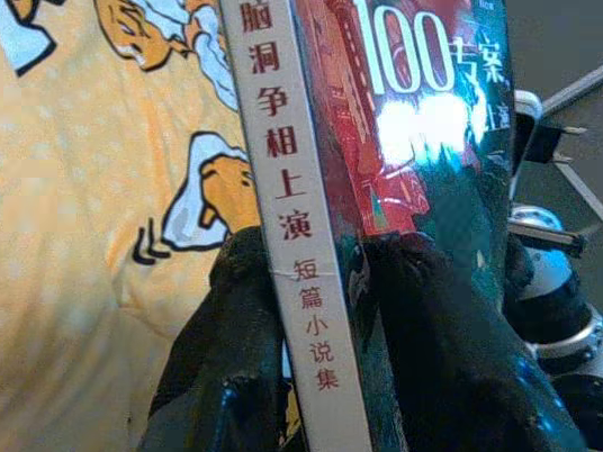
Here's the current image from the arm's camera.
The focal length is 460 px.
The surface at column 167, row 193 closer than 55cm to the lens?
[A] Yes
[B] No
A
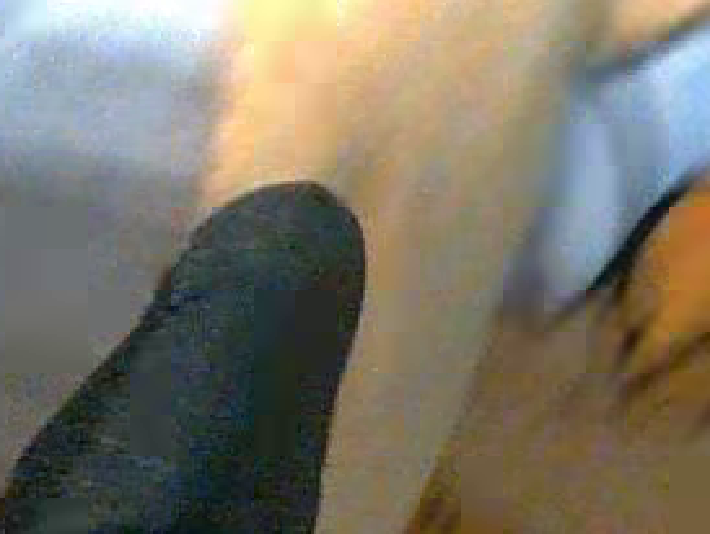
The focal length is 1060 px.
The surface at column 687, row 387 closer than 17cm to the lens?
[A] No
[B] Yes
A
